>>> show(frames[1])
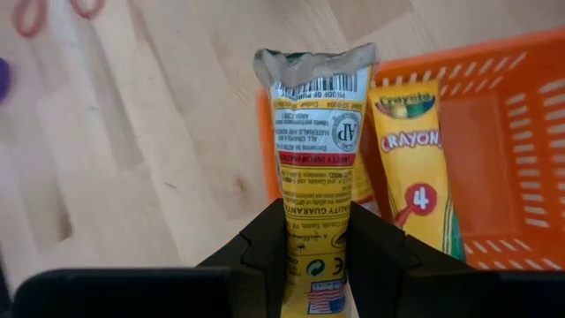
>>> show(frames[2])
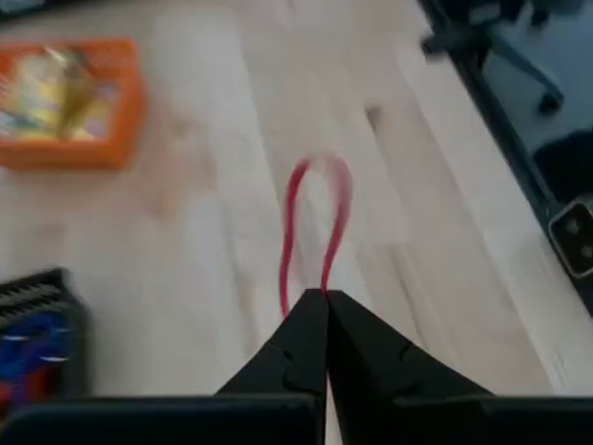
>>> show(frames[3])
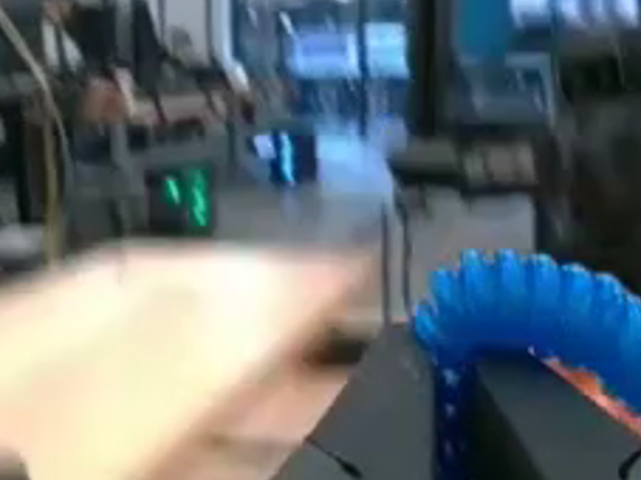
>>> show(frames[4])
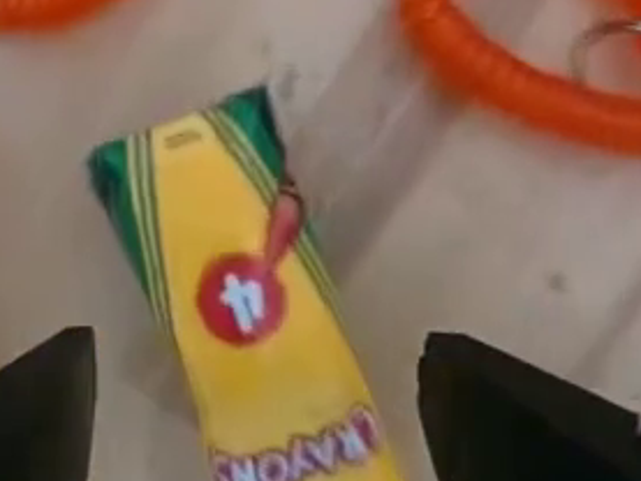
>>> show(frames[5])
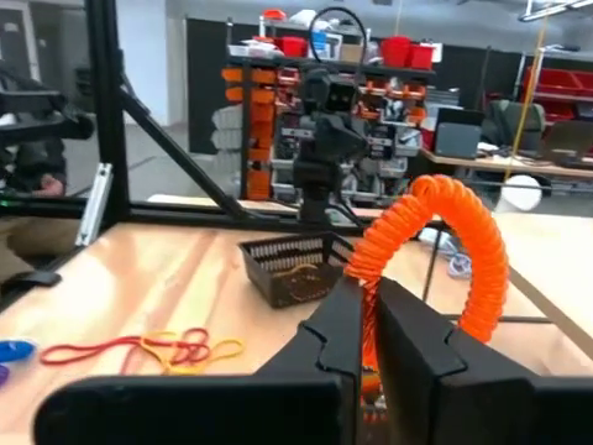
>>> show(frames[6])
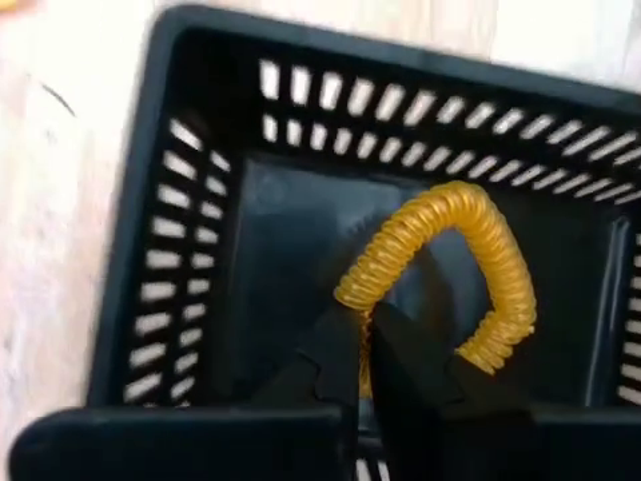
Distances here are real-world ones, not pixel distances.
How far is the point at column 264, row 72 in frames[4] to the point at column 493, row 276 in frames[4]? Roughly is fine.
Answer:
roughly 6 centimeters
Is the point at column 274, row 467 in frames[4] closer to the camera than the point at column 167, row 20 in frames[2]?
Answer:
yes
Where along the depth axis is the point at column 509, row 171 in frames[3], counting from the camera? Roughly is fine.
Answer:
roughly 61 centimeters
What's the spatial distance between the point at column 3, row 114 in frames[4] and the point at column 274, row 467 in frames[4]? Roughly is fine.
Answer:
roughly 9 centimeters
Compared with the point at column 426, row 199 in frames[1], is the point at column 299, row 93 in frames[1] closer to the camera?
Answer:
yes
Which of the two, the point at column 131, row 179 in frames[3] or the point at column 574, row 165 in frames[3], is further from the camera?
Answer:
the point at column 131, row 179 in frames[3]
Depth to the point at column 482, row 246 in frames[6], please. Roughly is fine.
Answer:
roughly 11 centimeters
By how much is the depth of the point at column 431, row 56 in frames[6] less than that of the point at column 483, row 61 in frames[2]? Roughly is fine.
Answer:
34 centimeters
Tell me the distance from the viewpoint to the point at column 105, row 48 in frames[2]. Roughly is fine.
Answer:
roughly 39 centimeters
